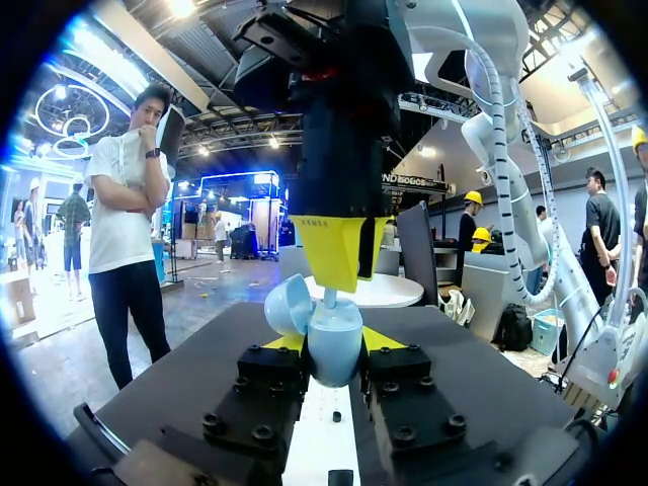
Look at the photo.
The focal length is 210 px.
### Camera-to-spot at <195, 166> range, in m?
5.99 meters

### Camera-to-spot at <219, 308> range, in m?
2.24 meters

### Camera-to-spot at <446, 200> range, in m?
4.78 meters

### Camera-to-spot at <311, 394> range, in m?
0.25 meters

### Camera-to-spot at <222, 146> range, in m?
5.67 meters

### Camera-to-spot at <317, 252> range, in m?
0.09 meters

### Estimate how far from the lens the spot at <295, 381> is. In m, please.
0.07 meters

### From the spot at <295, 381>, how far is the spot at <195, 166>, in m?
8.19 meters

